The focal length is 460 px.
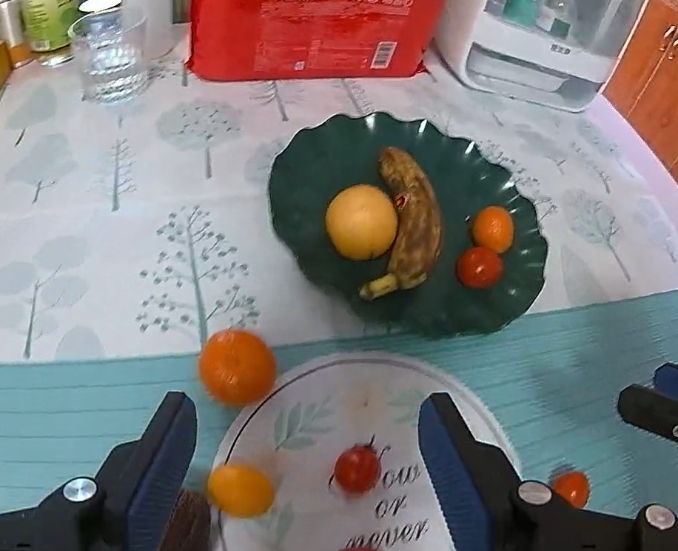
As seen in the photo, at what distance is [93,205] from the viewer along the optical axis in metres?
0.337

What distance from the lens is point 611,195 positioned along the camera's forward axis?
1.624 feet

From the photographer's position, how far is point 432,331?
0.305 m

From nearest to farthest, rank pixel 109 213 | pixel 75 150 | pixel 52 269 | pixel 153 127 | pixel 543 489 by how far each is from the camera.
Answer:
pixel 543 489 < pixel 52 269 < pixel 109 213 < pixel 75 150 < pixel 153 127

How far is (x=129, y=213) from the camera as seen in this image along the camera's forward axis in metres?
0.339

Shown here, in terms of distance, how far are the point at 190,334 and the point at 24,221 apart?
0.186 metres

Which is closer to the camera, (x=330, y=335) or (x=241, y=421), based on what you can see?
(x=241, y=421)

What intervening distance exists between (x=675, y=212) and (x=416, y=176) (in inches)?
17.82

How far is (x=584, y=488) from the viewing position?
255mm

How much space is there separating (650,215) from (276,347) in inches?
20.07

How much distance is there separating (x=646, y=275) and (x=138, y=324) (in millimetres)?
502

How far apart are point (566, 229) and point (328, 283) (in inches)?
10.99

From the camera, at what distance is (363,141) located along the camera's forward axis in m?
0.419

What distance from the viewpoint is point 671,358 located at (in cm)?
36.7

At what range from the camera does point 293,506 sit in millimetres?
242

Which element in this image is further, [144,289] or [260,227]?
[260,227]

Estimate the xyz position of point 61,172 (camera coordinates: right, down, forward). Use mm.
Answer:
(-250, -96, 351)

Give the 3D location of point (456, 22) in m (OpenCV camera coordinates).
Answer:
(0.157, -0.325, 0.511)

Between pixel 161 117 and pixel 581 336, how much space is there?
448 millimetres

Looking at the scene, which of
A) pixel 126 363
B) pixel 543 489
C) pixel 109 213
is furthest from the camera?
pixel 109 213

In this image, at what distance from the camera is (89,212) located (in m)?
0.333

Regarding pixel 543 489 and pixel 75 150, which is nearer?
pixel 543 489

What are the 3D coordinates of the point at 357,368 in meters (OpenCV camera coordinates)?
(0.013, 0.062, 0.303)
